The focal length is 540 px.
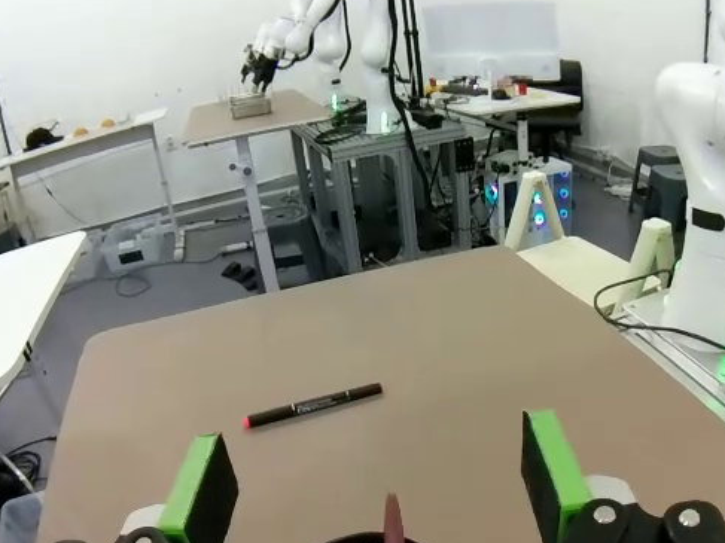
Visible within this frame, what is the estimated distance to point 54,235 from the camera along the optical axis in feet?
11.92

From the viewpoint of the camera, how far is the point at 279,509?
0.39m

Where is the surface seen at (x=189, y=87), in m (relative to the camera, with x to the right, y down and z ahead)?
(-1.234, -1.324, 3.585)

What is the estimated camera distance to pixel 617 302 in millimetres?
881

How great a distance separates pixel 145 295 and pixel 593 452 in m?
2.83

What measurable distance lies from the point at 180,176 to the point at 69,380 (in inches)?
78.78

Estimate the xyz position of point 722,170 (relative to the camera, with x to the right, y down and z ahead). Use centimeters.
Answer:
(46.6, -13.5, 58.5)

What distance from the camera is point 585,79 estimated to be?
3415mm

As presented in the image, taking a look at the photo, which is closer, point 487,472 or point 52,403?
point 487,472

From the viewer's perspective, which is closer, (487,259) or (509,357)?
(509,357)

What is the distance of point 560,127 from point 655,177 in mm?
851

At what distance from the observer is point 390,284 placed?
69.4 centimetres

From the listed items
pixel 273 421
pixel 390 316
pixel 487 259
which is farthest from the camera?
pixel 487 259

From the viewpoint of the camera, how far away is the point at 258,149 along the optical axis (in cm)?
389.4

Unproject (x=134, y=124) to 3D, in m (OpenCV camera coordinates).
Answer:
(-1.275, -0.831, 2.773)

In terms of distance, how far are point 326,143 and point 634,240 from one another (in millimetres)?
1752

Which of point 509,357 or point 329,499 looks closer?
point 329,499

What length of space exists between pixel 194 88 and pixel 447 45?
6.753ft

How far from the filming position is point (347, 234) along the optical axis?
2.23 m

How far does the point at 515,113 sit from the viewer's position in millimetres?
2360

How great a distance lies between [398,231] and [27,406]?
6.207ft

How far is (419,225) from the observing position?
8.538 feet

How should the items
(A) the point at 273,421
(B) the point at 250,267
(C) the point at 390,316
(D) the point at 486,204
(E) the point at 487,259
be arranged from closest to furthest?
(A) the point at 273,421, (C) the point at 390,316, (E) the point at 487,259, (D) the point at 486,204, (B) the point at 250,267
